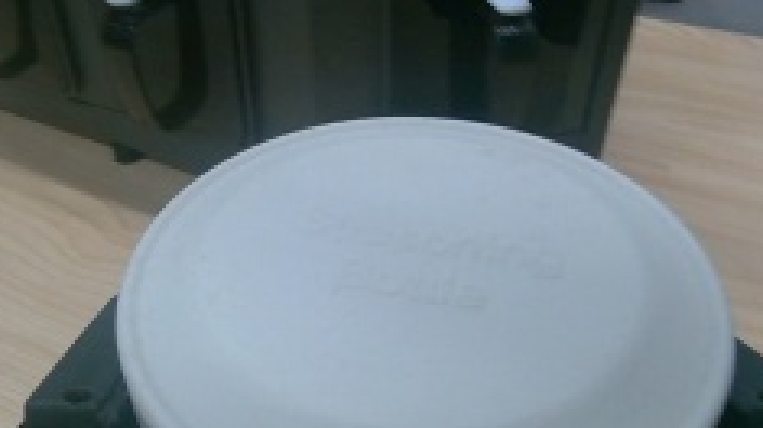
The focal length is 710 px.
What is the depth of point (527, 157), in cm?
9.0
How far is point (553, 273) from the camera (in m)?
0.076
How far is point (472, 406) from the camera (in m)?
0.064
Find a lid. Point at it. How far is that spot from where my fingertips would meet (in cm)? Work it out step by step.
Where the fingertips would meet: at (382, 321), depth ≈ 11.2 cm
Lid: at (426, 335), depth ≈ 7.0 cm
Forward = object depth - fingertip depth = 7.0 - 11.2 = -4.2 cm
Right of the fingertips ≈ 0.1 cm
Down from the fingertips ≈ -0.1 cm
Straight-line distance = √(forward² + right² + down²) = √((-4.2)² + 0.1² + (-0.1)²) = 4.2 cm
